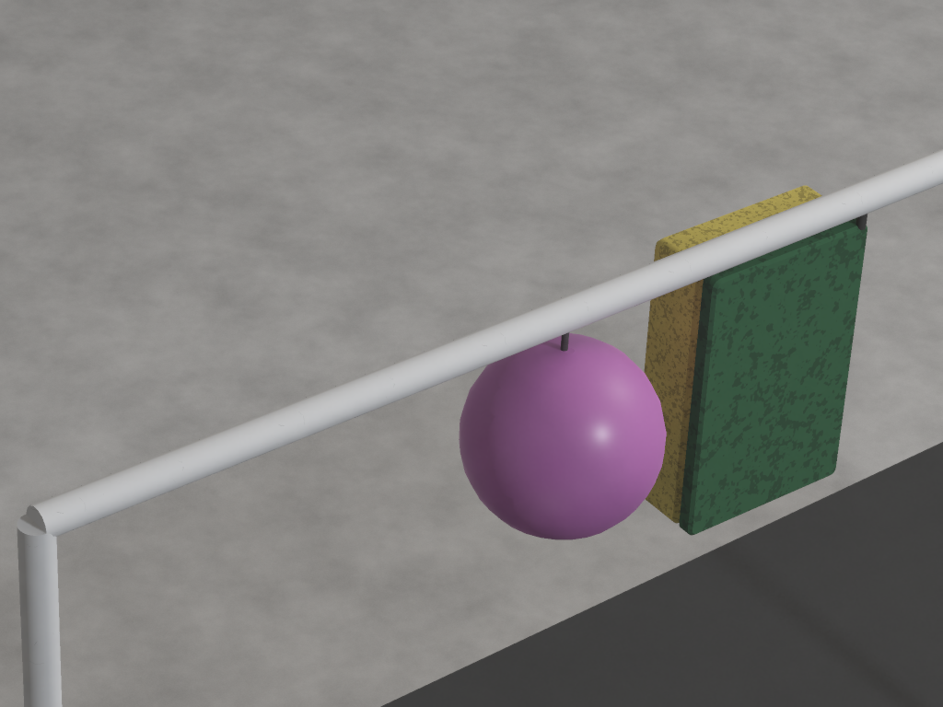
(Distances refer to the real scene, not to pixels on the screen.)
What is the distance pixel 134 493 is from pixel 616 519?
15.1 cm

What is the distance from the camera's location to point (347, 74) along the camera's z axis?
115.02 inches

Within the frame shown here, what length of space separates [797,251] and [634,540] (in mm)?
1466

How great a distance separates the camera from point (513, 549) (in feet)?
7.679

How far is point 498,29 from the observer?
9.864 feet

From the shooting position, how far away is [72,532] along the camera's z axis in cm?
233.2

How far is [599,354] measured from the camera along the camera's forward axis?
85.6 centimetres

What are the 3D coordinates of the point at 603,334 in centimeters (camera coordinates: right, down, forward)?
(10.8, -1.5, 258.3)

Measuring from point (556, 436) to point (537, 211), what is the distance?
190.1cm

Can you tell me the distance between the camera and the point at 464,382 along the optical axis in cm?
251.7

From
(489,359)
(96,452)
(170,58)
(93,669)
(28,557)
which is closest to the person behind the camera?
(28,557)

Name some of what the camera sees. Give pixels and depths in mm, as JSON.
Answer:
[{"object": "ball", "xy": [563, 438], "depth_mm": 842}]

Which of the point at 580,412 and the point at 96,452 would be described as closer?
the point at 580,412

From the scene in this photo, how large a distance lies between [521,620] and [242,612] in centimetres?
19.9

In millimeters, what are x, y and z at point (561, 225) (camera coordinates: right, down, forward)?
(77, -110, 2721)

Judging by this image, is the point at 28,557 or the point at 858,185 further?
the point at 858,185

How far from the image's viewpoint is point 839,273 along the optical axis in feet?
3.005

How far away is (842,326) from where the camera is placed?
36.58 inches
